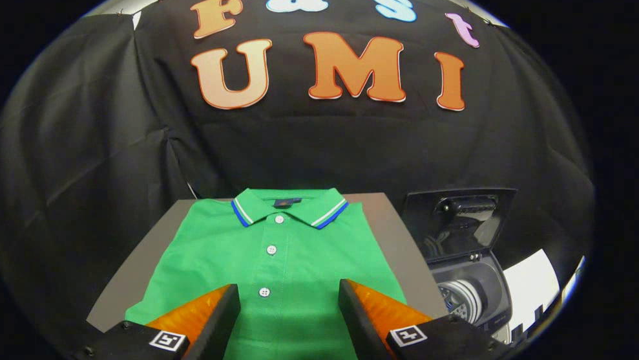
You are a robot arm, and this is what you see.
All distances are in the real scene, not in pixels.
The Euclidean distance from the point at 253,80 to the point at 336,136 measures 41.4 cm.
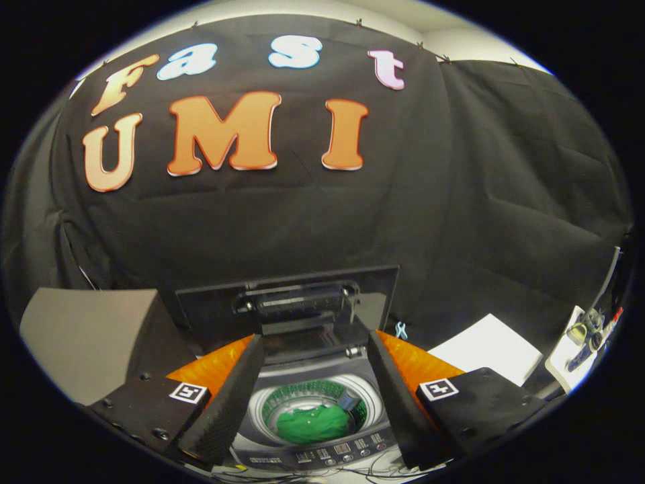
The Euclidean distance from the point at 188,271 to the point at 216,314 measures 60.0 cm.
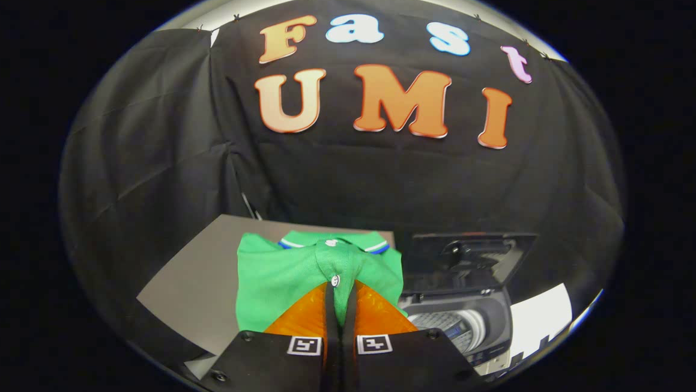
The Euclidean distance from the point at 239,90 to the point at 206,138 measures 31.8 cm.
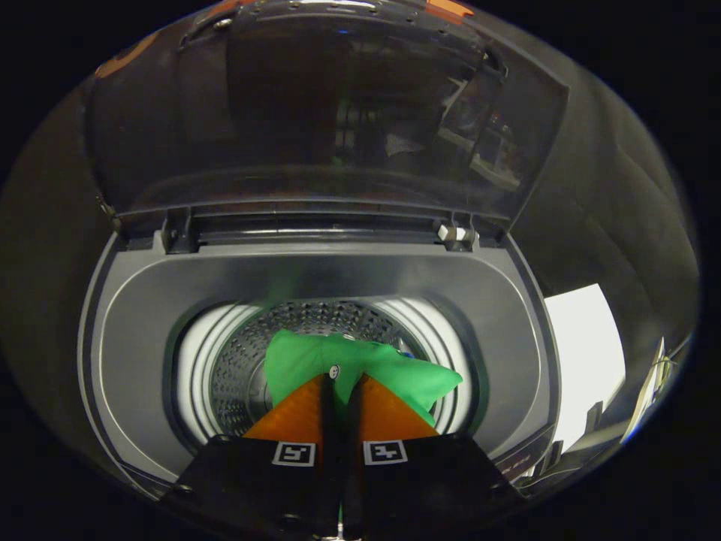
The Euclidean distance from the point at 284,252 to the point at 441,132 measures 14.0 cm.
